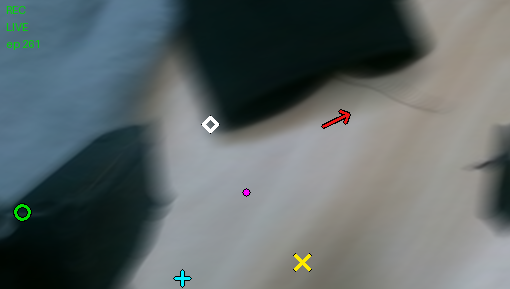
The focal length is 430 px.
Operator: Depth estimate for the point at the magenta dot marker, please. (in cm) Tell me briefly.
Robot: Close to 16.0 centimeters.
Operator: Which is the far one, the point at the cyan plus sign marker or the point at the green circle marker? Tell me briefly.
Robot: Farther: the point at the cyan plus sign marker
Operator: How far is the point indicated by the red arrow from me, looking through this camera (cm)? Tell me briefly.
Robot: 17.1 centimeters or so.
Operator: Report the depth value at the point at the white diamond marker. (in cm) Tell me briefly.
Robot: Depth: 17.4 centimeters.
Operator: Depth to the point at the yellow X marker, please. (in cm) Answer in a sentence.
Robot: It's 14.7 centimeters away.
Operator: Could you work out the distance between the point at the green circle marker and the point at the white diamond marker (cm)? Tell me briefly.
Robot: Somewhere around 11.1 centimeters.
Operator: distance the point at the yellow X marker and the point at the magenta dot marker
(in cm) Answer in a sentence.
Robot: It's about 3.3 centimeters.
